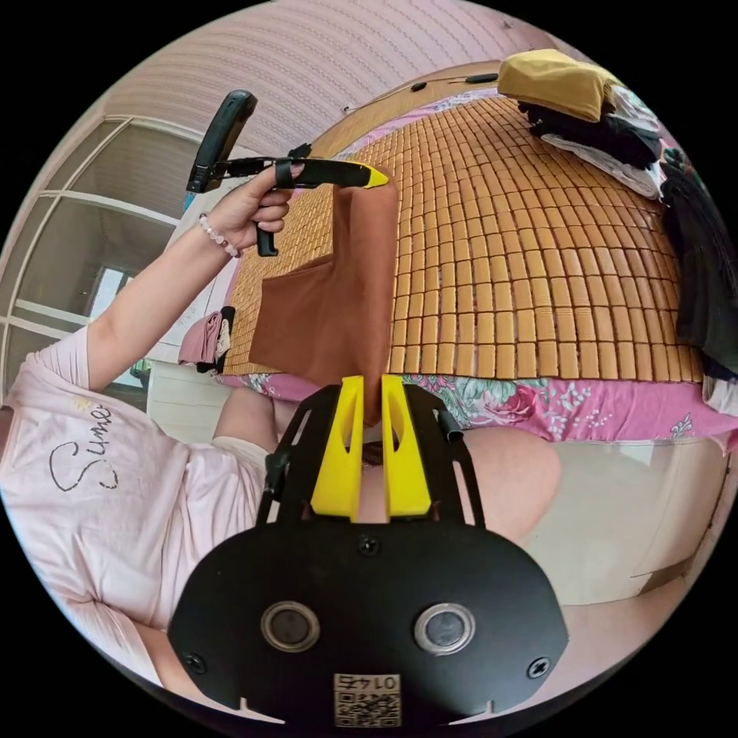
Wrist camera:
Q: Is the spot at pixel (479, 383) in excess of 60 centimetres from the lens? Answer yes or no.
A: No.
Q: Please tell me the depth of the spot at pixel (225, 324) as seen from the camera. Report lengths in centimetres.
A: About 87.4 centimetres.
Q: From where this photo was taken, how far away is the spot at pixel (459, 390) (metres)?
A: About 0.243 metres.
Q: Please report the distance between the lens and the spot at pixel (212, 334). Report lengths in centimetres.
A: About 82.6 centimetres.
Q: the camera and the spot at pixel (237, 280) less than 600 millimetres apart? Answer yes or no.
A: No.
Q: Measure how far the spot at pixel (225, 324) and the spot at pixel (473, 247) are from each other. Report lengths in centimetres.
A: About 104.0 centimetres.
